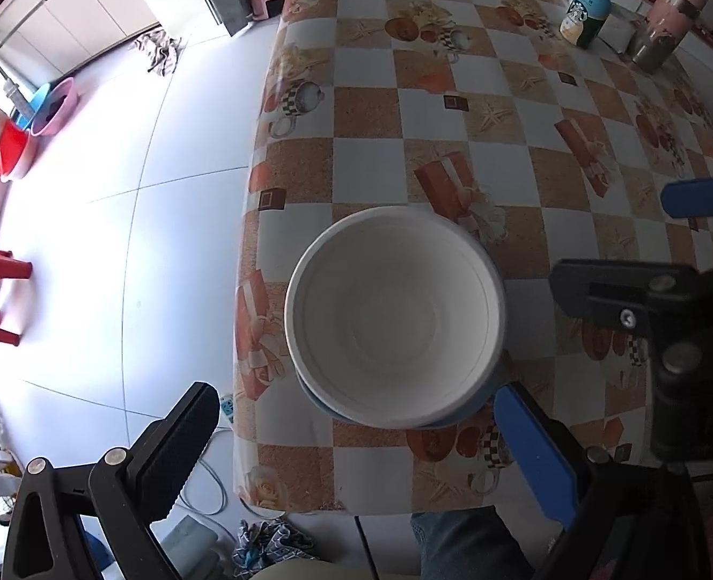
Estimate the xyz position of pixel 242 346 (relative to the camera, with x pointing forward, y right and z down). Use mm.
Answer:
(261, -95, 47)

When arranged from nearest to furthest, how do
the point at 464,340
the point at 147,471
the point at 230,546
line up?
the point at 147,471 < the point at 464,340 < the point at 230,546

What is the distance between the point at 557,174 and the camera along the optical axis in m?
0.267

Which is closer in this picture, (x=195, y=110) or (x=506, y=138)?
(x=506, y=138)

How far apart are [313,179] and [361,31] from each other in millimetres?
211

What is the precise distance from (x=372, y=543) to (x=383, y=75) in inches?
39.53

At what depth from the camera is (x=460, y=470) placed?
232mm

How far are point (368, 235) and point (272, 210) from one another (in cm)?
10.2

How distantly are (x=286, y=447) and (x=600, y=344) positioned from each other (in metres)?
0.290

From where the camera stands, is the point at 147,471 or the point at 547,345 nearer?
the point at 147,471

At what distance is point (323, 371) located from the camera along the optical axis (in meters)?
0.194

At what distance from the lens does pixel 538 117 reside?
278mm

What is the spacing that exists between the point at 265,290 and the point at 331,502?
18.3 centimetres

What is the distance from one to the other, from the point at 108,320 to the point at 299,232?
103.1 cm

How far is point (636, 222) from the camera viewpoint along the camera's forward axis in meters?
0.257

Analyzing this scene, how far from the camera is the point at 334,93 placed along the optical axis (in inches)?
11.14

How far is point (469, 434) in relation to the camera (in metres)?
0.238

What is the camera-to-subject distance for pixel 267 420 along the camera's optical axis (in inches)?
9.55

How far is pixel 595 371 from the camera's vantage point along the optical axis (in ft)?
0.783

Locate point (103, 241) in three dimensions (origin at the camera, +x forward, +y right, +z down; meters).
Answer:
(0.938, -0.923, -0.175)

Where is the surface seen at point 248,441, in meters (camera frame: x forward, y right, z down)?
(0.244, -0.090, 0.125)

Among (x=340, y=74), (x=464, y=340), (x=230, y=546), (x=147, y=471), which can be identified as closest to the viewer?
(x=147, y=471)

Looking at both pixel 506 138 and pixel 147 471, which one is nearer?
pixel 147 471
